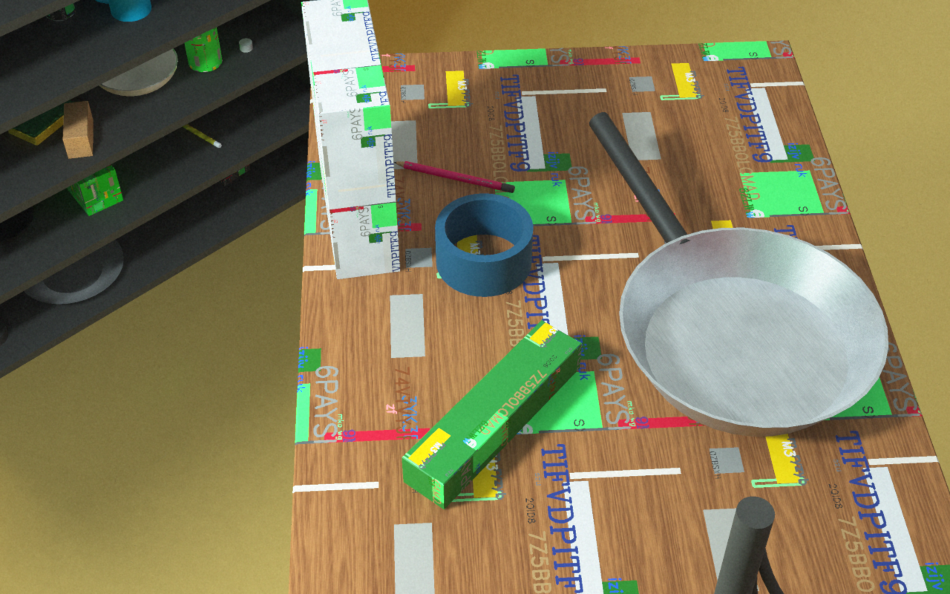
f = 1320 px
1. Judge whether the point at (839, 343) lies more than 2 m away from the camera.
No.
2. Looking at this photo, would you say the point at (119, 476) is nearer to the camera than the pen at (456, 176)?
No.
3. camera to the pan at (744, 319) distance pls
Use meters.
1.25 m.
4. From where the camera stands, is the point at (398, 557) or the point at (530, 253) closer?
The point at (398, 557).
5. Is it the case that the point at (139, 343) is closer to the camera than the box at (490, 414)?
No.
6. I want to know how far the point at (477, 415) is from the camera. Use meters.
1.13 m.
7. Measure how far the pen at (456, 176) and the box at (490, 414) are from each other. Use meters.
0.34 m.
